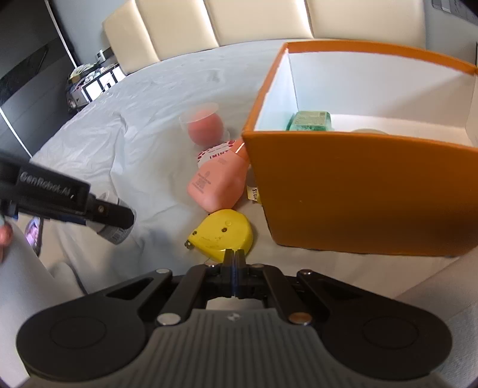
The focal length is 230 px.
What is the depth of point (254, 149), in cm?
11.4
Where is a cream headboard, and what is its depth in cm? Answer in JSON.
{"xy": [239, 21], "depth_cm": 76.9}
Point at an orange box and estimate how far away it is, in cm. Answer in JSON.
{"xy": [358, 194], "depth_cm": 11.4}
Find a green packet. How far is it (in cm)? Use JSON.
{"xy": [311, 121], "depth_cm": 22.4}
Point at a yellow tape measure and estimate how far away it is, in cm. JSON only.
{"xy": [222, 235], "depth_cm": 19.7}
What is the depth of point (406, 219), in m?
0.11
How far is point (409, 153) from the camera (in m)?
0.08
